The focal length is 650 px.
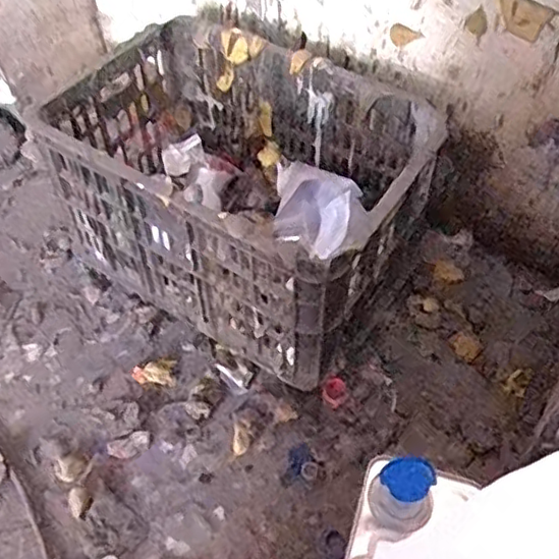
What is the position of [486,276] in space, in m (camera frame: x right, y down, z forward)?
(0.326, -0.005, 1.027)

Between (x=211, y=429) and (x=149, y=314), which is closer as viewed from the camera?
(x=211, y=429)

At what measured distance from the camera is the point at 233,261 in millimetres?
780

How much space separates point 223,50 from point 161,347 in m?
0.456

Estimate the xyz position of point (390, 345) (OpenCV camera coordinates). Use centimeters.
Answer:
(16.0, 9.5, 94.5)

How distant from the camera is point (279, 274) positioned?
729mm

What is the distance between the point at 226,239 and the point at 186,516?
33.8cm

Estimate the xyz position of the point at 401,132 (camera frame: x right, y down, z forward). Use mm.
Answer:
(173, -208, 915)

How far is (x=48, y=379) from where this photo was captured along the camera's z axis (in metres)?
0.900

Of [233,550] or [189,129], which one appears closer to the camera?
[233,550]

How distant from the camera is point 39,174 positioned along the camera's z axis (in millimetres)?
1155

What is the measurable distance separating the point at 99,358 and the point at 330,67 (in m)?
0.522

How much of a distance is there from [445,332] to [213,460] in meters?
0.384

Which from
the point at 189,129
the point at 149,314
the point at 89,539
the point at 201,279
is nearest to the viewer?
the point at 89,539

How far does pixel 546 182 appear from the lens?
903 millimetres

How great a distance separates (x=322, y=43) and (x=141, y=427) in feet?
2.010

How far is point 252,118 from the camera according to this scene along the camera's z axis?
105.8 cm

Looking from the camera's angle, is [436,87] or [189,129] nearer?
[436,87]

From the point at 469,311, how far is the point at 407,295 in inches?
3.89

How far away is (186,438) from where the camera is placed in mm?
857

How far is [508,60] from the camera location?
0.818 m

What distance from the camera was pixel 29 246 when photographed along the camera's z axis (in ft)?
3.469

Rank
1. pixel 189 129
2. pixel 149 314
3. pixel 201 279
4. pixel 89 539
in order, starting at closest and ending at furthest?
pixel 89 539
pixel 201 279
pixel 149 314
pixel 189 129
